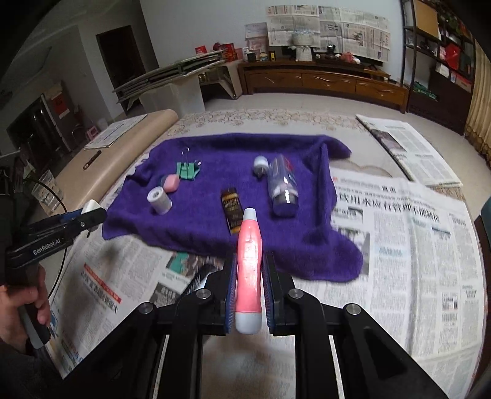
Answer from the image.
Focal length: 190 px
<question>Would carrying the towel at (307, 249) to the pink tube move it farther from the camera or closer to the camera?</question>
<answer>Closer</answer>
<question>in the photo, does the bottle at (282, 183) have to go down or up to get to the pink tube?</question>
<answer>Down</answer>
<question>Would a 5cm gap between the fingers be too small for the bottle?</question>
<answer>No</answer>
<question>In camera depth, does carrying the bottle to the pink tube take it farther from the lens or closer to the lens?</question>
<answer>Closer</answer>
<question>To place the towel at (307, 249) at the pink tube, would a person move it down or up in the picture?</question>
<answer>Down</answer>
